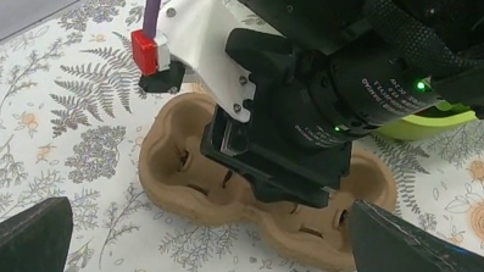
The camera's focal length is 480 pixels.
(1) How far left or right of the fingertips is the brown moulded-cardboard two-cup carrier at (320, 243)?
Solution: I'd say 8.5 centimetres right.
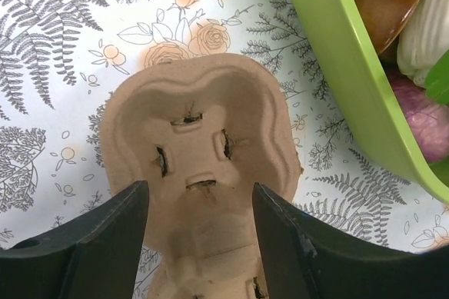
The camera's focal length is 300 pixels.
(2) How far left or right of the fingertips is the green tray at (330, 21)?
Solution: I'd say 8.4 centimetres right.
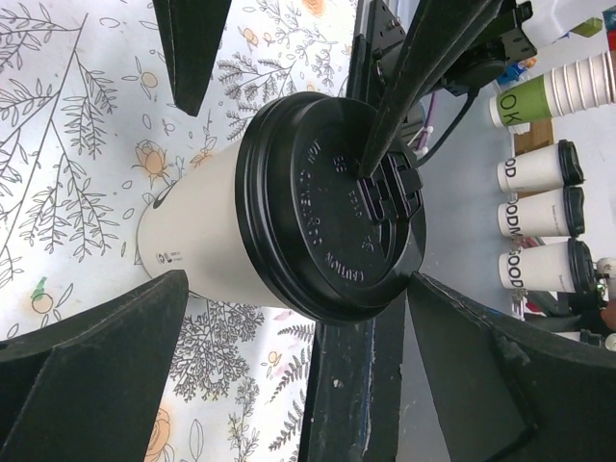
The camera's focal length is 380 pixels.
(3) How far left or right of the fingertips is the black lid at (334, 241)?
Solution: I'd say 1.2 centimetres right.
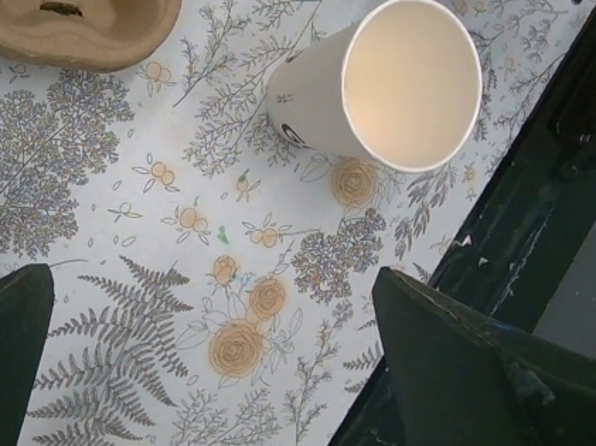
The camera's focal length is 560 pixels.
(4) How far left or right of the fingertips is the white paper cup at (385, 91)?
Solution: I'd say 10.3 centimetres right.
